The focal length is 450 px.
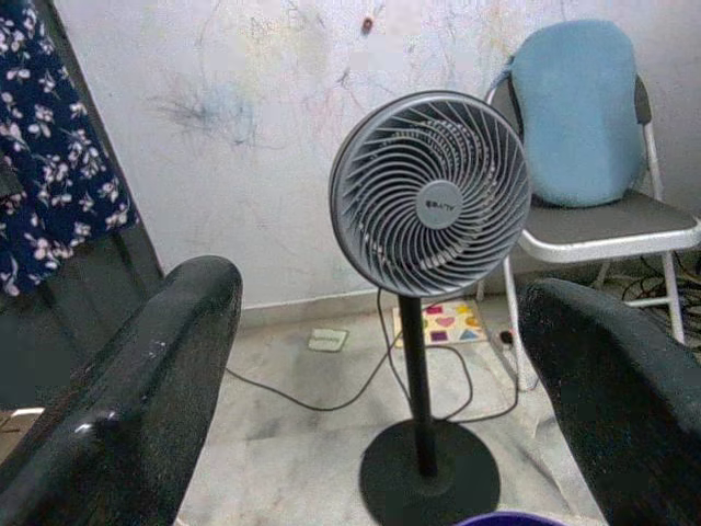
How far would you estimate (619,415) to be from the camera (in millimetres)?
69

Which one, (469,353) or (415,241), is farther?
(469,353)

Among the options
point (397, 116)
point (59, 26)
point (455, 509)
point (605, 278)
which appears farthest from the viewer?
point (605, 278)

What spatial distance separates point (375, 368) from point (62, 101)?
37.66 inches

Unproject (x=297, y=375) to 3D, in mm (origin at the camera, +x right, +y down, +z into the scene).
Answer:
(-155, 311, 1233)

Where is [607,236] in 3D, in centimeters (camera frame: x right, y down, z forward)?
(55.6, -5.9, 97.1)

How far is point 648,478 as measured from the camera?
0.209 ft

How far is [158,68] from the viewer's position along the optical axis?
44.21 inches

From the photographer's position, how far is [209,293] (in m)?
0.081

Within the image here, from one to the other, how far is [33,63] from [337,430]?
100.3 cm

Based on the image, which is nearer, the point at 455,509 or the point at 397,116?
the point at 397,116

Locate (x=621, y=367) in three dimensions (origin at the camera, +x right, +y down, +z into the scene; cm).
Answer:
(4.1, 1.6, 6.8)

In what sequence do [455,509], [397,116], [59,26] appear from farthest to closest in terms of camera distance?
[59,26] → [455,509] → [397,116]

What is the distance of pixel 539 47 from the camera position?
108.6 cm

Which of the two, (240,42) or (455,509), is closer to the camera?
(455,509)

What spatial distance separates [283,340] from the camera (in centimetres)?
137.0

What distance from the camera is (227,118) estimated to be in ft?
3.891

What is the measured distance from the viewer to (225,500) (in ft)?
3.107

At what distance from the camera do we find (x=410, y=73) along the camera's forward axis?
117.3 cm

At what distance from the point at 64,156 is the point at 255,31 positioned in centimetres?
53.7

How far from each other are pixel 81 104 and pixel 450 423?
108.1cm

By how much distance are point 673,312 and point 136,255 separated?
1.395 meters

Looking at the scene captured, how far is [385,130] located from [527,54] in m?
0.769
